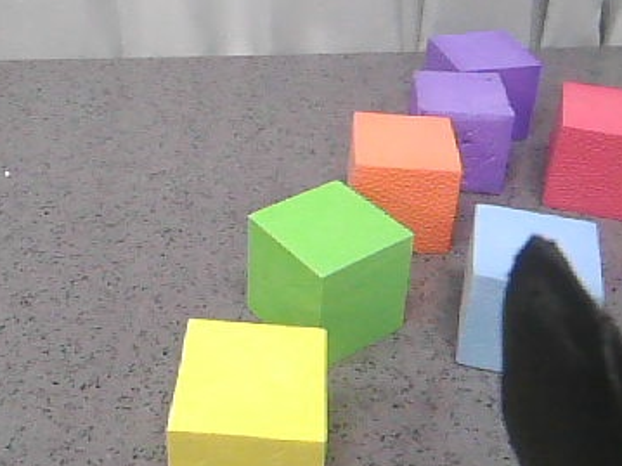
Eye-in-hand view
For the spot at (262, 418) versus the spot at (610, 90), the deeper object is the spot at (610, 90).
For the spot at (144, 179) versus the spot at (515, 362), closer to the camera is the spot at (515, 362).
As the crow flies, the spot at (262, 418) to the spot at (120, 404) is 11cm.
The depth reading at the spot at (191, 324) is 37cm.
